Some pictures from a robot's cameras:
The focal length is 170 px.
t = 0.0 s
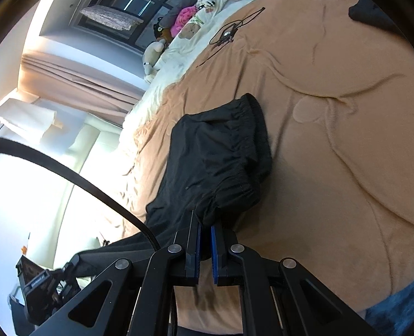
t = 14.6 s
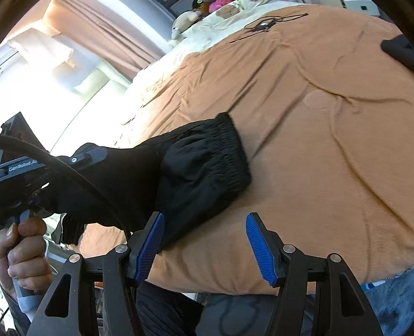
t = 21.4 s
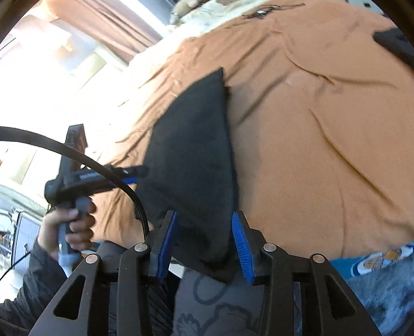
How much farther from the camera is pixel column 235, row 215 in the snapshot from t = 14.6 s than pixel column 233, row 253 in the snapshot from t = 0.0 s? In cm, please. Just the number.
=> 10.6
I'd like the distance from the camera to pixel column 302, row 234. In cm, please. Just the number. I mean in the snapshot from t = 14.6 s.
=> 12.5
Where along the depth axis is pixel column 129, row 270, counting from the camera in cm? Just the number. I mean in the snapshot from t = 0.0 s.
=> 5.8
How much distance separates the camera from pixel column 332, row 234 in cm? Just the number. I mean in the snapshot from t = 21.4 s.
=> 10.9
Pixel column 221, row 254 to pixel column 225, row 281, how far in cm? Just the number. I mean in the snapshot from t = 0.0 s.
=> 1.4
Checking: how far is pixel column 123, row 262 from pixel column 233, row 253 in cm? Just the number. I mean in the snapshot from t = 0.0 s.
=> 5.1
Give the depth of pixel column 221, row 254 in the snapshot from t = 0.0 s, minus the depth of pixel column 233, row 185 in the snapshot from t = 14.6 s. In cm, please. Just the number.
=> -10.0
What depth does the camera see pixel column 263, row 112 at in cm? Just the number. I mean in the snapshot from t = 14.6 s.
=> 23.5
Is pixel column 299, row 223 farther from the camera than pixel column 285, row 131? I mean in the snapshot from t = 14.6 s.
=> Nope
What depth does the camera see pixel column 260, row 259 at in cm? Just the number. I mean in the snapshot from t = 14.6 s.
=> 7.7
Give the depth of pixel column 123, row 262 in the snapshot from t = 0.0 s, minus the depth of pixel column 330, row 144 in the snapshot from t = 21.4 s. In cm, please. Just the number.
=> -8.2
